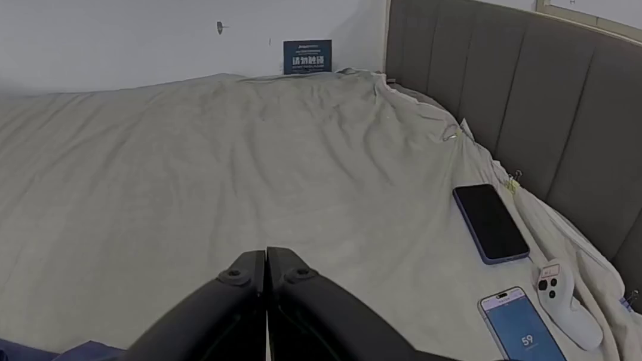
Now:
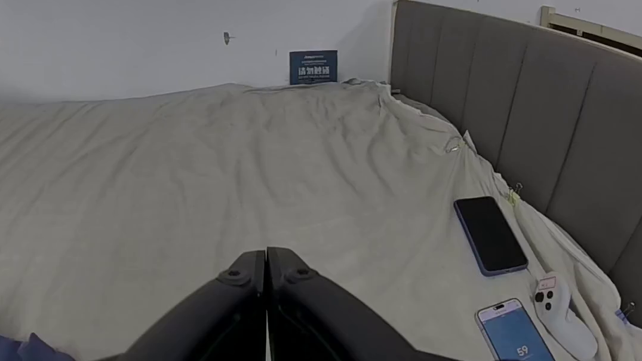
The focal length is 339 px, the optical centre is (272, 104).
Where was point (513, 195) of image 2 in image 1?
[513, 183]
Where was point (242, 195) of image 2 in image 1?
[236, 184]
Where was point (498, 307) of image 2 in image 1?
[501, 296]
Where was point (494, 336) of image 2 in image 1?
[498, 325]
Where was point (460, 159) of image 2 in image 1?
[458, 147]
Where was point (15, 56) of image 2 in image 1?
[7, 48]
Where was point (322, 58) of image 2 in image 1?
[316, 47]
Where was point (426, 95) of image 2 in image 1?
[421, 84]
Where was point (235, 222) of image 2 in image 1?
[229, 211]
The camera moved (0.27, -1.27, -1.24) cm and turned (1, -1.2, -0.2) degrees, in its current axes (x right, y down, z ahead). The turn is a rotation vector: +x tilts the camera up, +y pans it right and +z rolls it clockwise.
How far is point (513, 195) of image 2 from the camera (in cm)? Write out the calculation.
Match in image 1: (513, 183)
Lens distortion: too large to triangulate
Depth ≈ 47.5 cm
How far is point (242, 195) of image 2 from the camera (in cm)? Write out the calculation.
Match in image 1: (236, 184)
Lens distortion: small
With the camera's turn undone = (236, 184) rotated by (-1, 1.2, 0.2) degrees = (243, 190)
Shift in y = 190 - 195 = -5 px, too small to triangulate
Depth ≈ 58.9 cm
